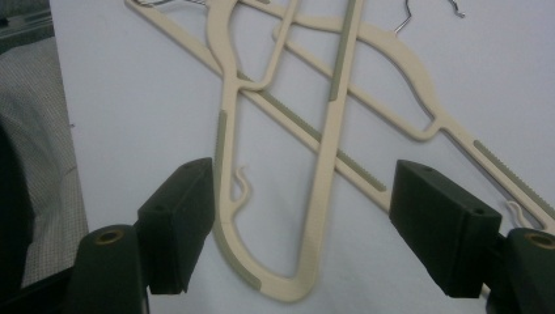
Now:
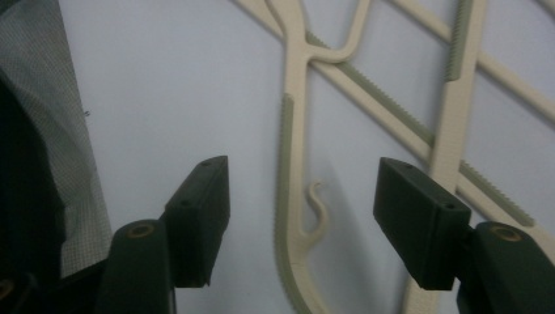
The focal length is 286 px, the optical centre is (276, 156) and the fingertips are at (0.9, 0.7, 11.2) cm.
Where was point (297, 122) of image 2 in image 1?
[228, 127]
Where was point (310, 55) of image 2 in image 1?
[240, 86]
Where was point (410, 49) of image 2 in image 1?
[307, 82]
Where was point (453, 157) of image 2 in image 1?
[332, 148]
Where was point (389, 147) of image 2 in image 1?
[292, 143]
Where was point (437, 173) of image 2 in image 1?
[322, 158]
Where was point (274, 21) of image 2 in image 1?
[216, 64]
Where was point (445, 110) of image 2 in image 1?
[327, 118]
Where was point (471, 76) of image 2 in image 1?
[344, 98]
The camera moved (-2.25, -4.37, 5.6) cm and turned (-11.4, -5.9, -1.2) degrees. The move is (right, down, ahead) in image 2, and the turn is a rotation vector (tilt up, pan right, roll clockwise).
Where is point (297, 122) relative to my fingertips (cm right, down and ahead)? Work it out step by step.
Same point in image 1: (228, 127)
Lens distortion: small
Without the rotation = (228, 127) rotated by (11.4, 5.9, 1.2) degrees = (258, 67)
Parallax in y = 67 − 122 = -55 px
Pixels from centre = 67 − 156 = -89 px
Depth = (focal length × move down − pixels from centre × move ahead) / parallax = (286 × (-4.37) − (-89) × 5.6) / (-55) = (-1249.82 − (-498.4)) / (-55) = -751.42 / (-55) = 13.7 cm
Right of the camera = (x − centre x) × depth / focal length = (297 − 276) × 13.7 / 286 = 1.0 cm
Down from the camera = (y − centre y) × depth / focal length = (122 − 156) × 13.7 / 286 = -1.6 cm
Offset = (right, down, depth) − fingertips = (1.0, -1.6, 13.7) − (0.9, 0.7, 11.2) = (0.1, -2.3, 2.5) cm
Would the fingertips close on that exact spot? no
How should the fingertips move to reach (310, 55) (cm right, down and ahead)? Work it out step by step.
Same point in image 1: (240, 86)
Lens distortion: small
Without the rotation = (240, 86) rotated by (11.4, 5.9, 1.2) degrees = (270, 22)
Parallax in x = 270 − 310 = -40 px
Pixels from centre = 270 − 276 = -6 px
Depth = (focal length × move right − pixels from centre × move ahead) / parallax = (286 × (-2.25) − (-6) × 5.6) / (-40) = (-643.5 − (-33.6)) / (-40) = -609.9 / (-40) = 15.2 cm
Right of the camera = (x − centre x) × depth / focal length = (310 − 276) × 15.2 / 286 = 1.8 cm
Down from the camera = (y − centre y) × depth / focal length = (55 − 156) × 15.2 / 286 = -5.4 cm
Offset = (right, down, depth) − fingertips = (1.8, -5.4, 15.2) − (0.9, 0.7, 11.2) = (0.9, -6.1, 4.0) cm
Would the fingertips close on that exact spot? no
